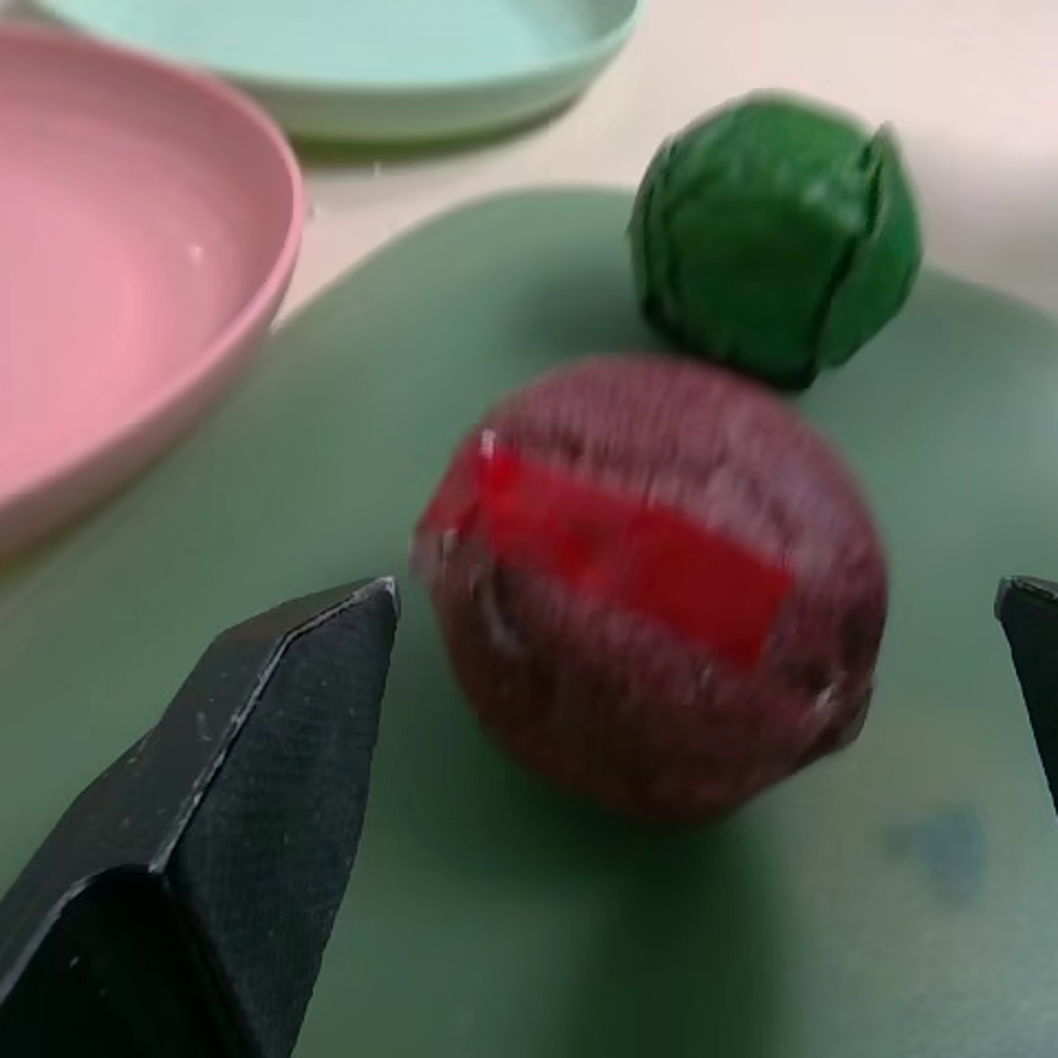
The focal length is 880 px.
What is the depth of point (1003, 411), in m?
0.19
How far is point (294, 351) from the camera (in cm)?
17.8
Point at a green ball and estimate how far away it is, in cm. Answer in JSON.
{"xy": [774, 225], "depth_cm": 15.1}
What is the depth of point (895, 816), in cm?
12.5
